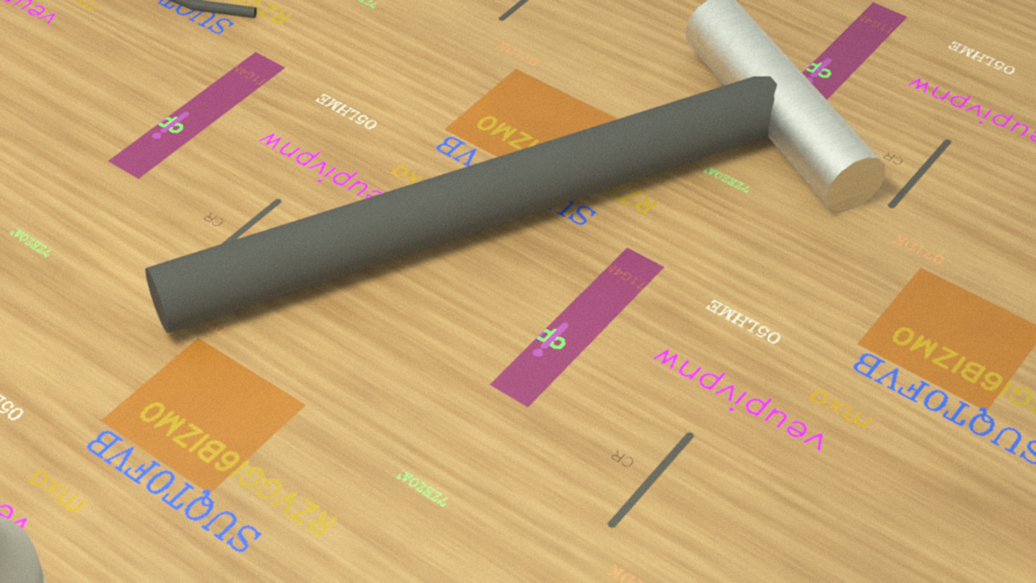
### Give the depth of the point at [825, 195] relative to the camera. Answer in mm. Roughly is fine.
681 millimeters.

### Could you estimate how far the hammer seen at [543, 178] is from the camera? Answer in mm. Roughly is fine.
673 millimeters.

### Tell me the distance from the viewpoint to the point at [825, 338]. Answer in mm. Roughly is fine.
648 millimeters.

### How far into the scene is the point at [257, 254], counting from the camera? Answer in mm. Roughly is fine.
639 millimeters.

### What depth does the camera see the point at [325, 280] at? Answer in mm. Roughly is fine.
655 millimeters.

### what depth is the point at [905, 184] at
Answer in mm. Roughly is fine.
705 millimeters.

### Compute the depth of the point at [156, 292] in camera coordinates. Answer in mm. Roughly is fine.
632 millimeters.

